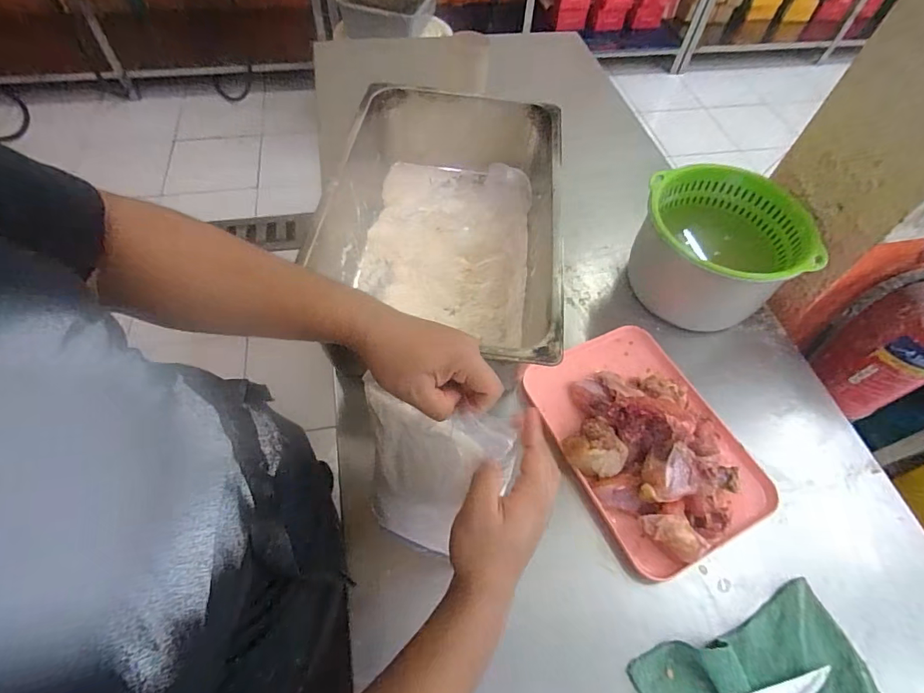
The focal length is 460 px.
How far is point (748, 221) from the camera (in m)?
0.630
